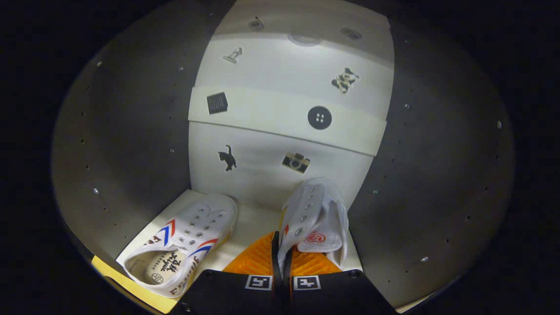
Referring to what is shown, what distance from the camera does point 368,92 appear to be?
212 mm

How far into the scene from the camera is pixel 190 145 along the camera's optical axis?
27.3cm

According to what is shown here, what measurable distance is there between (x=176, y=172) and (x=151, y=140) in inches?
3.96

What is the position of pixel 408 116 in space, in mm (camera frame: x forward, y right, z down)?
(159, 174, -69)

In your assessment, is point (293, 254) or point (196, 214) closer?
point (293, 254)

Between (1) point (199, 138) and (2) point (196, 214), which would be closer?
(2) point (196, 214)

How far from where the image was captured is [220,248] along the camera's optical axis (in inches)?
7.03

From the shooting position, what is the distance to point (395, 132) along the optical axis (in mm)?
191

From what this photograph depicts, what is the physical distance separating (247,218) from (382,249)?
8.84 inches

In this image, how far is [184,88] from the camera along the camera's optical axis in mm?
208

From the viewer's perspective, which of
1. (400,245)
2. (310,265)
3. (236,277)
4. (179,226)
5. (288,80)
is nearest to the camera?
(236,277)

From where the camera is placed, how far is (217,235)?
165mm

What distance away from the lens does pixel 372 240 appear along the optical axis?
0.558 feet

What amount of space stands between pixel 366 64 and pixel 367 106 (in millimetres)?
91

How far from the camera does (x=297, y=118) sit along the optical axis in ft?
0.779

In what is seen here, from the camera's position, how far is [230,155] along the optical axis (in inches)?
10.60

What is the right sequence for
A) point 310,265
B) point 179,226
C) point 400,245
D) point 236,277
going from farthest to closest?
point 179,226 > point 400,245 > point 310,265 > point 236,277

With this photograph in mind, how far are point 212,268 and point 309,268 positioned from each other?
5.69 inches

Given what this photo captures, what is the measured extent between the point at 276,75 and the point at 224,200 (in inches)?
9.94

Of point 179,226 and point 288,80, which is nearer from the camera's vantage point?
point 179,226

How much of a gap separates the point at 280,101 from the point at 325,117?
7.4cm

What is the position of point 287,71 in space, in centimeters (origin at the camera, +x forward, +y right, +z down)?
(21.7, 1.0, -15.6)

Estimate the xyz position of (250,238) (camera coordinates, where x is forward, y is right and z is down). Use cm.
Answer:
(21.2, -4.6, 14.0)
